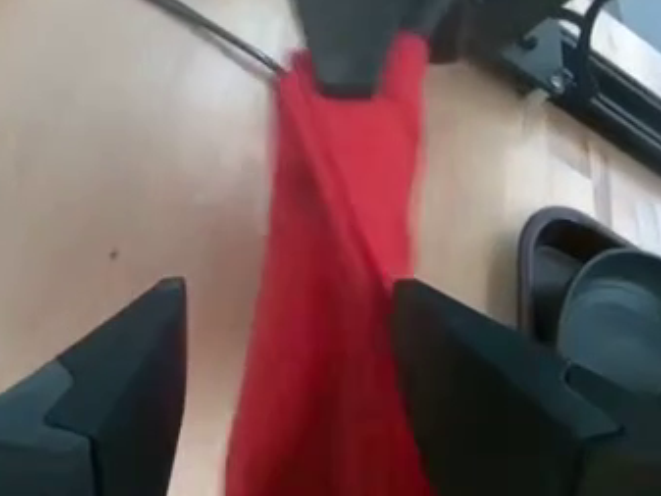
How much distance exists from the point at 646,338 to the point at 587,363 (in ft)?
0.23

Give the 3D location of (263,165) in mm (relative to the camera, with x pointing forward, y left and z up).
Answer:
(339, 37, 44)

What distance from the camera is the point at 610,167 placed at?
1.835 ft

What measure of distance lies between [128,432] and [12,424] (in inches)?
0.73

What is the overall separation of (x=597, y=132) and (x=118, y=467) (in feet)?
1.86

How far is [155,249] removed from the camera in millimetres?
282

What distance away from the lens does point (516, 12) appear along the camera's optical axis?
1.594ft

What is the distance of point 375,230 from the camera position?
4.68 inches

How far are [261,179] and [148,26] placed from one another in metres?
0.10

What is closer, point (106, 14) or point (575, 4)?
point (106, 14)

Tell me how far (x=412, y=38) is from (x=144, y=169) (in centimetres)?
19.3

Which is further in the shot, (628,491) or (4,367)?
(4,367)

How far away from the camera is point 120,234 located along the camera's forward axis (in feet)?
0.90

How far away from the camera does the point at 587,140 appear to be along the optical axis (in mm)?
556

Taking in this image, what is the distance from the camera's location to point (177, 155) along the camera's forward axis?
308 millimetres

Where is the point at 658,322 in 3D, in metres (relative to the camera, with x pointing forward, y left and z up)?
(0.469, -0.214, -0.048)

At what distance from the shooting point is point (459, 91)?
0.48 metres

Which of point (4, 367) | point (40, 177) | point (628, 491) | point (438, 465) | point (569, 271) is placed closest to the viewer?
point (628, 491)

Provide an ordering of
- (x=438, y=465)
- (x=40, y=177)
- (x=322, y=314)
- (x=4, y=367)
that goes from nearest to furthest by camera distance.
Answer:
(x=438, y=465) → (x=322, y=314) → (x=4, y=367) → (x=40, y=177)

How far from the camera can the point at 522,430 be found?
2.82 inches

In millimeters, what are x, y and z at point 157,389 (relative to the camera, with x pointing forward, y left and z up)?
(89, 25, -20)

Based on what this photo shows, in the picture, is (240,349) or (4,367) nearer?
(4,367)
